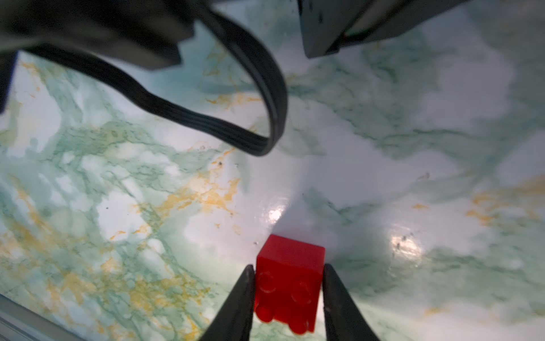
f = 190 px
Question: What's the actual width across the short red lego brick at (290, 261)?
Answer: 1.1in

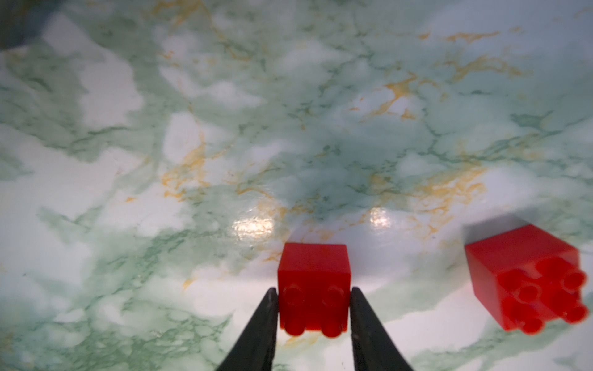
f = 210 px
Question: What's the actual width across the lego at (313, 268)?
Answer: 1.2in

